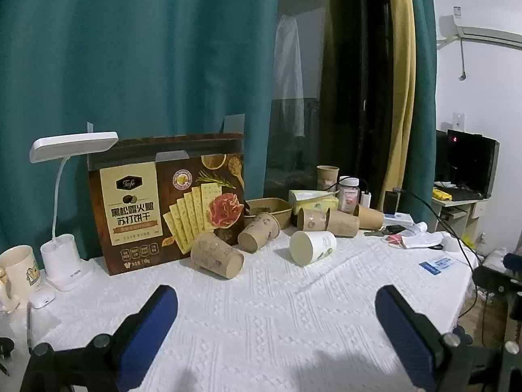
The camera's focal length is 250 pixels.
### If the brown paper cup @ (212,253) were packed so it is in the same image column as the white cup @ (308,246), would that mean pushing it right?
Yes.

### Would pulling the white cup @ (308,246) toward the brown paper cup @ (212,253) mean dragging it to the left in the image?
Yes.

